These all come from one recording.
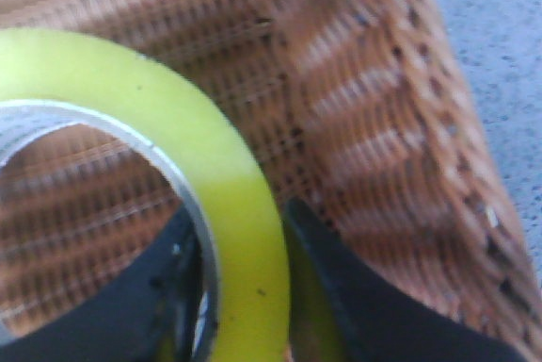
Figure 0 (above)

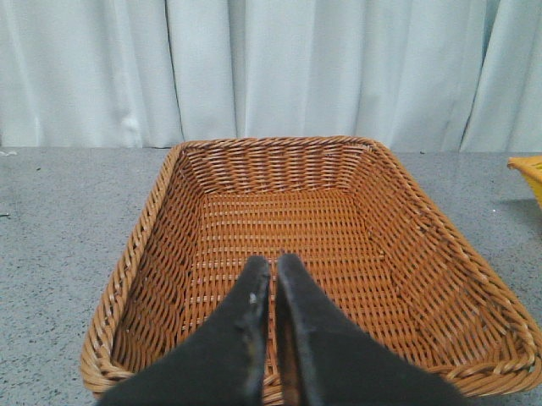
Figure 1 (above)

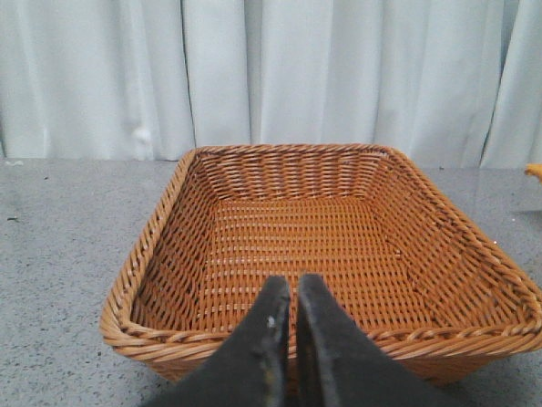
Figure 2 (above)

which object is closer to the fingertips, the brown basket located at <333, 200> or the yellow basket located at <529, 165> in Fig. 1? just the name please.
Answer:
The brown basket
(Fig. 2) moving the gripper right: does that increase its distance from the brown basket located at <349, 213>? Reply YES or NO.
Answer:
NO
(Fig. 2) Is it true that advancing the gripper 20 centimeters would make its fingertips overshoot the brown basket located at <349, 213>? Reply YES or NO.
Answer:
NO
